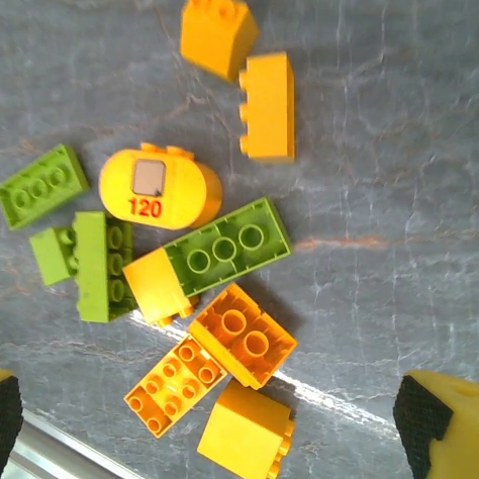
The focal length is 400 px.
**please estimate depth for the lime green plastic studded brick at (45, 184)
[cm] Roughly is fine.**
26 centimetres

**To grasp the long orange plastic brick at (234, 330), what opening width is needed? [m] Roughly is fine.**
0.05 metres

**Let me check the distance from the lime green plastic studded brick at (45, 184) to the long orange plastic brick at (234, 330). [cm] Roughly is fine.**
15 centimetres

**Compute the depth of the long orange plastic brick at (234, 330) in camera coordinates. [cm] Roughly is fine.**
21 centimetres

